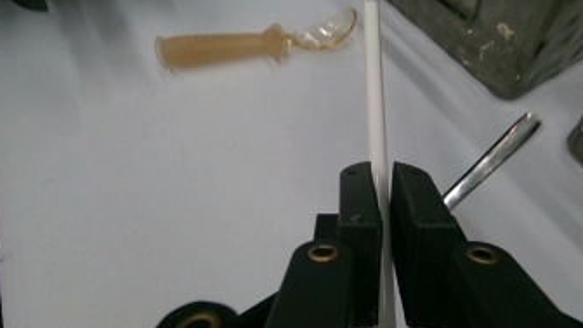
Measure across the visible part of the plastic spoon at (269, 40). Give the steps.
True size ≈ 12.5 cm
Endpoints: (159, 57), (353, 28)
Size in pixels = √((353 - 159)² + (57 - 28)²) = 196 px
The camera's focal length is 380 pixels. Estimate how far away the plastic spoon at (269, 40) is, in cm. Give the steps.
Distance = focal length × true size / size in pixels = 380 × 12.5 / 196 = 24.2 cm
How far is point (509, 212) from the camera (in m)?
0.172
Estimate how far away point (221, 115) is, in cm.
22.2
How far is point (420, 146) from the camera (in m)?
0.195
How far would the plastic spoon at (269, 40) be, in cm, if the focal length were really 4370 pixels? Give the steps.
Distance = focal length × true size / size in pixels = 4370 × 12.5 / 196 = 278.7 cm
